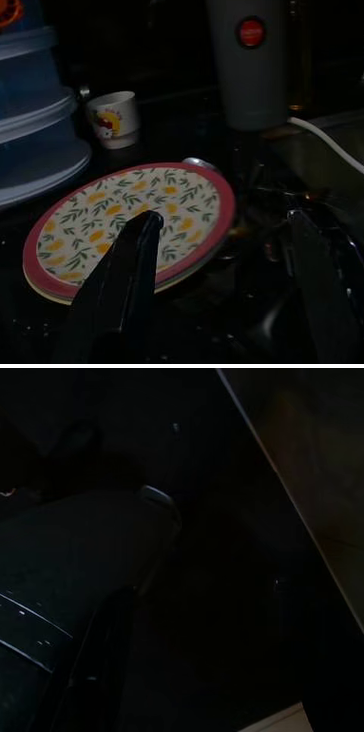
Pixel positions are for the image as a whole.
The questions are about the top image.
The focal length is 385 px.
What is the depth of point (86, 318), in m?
0.069
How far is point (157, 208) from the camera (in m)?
0.397
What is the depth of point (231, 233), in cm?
36.4
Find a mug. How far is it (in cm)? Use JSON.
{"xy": [117, 118], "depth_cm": 63.2}
